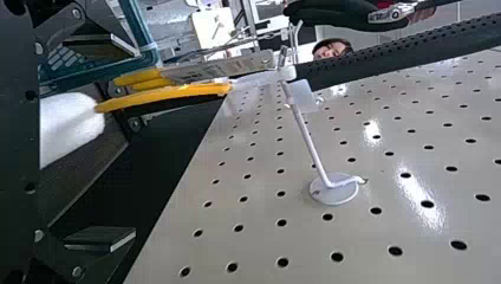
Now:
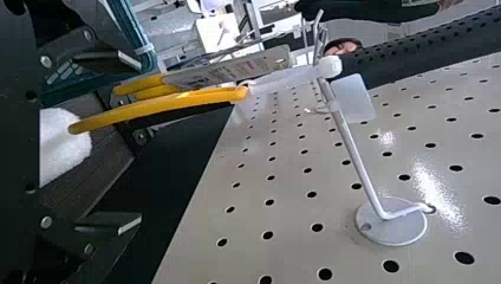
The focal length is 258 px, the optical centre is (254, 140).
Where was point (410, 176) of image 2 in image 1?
[356, 159]
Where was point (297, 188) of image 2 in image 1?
[269, 167]
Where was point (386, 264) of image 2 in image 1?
[325, 216]
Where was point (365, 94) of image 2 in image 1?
[310, 94]
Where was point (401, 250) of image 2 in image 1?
[336, 207]
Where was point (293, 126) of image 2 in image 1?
[274, 118]
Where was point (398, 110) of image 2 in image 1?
[360, 109]
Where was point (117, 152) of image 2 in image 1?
[113, 137]
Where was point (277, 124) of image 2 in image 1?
[260, 116]
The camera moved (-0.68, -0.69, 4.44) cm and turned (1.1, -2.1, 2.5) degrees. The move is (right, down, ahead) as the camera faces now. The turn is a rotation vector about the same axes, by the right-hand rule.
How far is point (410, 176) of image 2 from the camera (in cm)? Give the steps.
Same point in image 1: (356, 159)
Lens distortion: small
Without the rotation = (356, 159) rotated by (-1.1, 2.1, -2.5) degrees = (368, 160)
Parallax in x = 368 - 410 = -42 px
Pixels from centre = 368 - 254 = 114 px
Depth = (focal length · move right - pixels from centre · move ahead) / parallax = (258 · (-0.68) - 114 · 4.44) / (-42) = (-175.44 - 506.16) / (-42) = -681.6 / (-42) = 16.2 cm
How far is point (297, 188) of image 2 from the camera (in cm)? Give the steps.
Same point in image 1: (269, 167)
Lens distortion: small
Without the rotation = (269, 167) rotated by (-1.1, 2.1, -2.5) degrees = (280, 171)
Parallax in x = 280 - 297 = -17 px
Pixels from centre = 280 - 254 = 26 px
Depth = (focal length · move right - pixels from centre · move ahead) / parallax = (258 · (-0.68) - 26 · 4.44) / (-17) = (-175.44 - 115.44) / (-17) = -290.88 / (-17) = 17.1 cm
